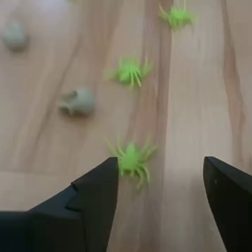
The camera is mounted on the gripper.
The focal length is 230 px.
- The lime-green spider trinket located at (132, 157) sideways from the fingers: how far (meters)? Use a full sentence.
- The off-center distance of the lime-green spider trinket located at (132, 157) from the gripper centerline is 0.013 m left.
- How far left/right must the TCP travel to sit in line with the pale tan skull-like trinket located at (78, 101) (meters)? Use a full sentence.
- The lateral shift required before the jaws line up with the pale tan skull-like trinket located at (78, 101) is 0.044 m left.
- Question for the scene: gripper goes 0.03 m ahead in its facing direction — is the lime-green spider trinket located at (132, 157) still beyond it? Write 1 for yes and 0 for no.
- 0
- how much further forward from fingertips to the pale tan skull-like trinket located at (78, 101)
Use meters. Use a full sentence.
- Along the tool axis, the pale tan skull-like trinket located at (78, 101) sits beyond the tool tip by 0.029 m.
